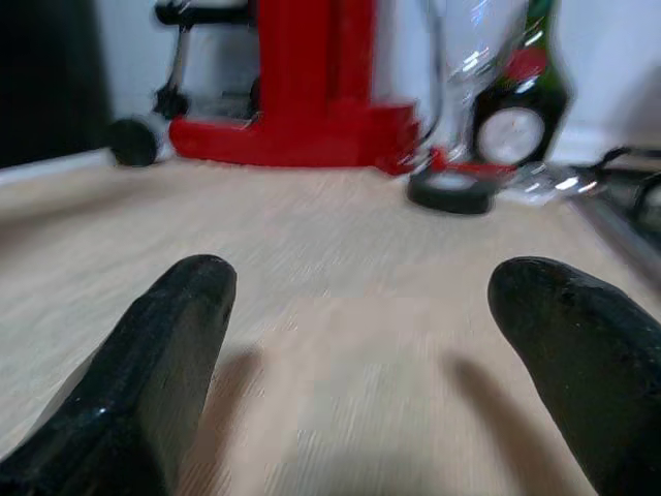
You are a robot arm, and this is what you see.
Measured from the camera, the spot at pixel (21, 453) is 0.05 metres away.
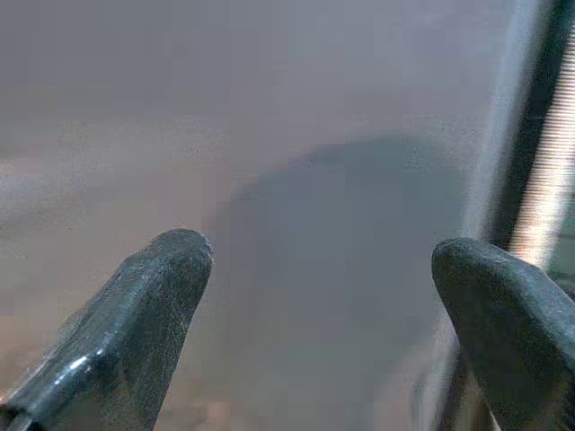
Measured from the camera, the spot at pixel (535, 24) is 0.16 metres away.
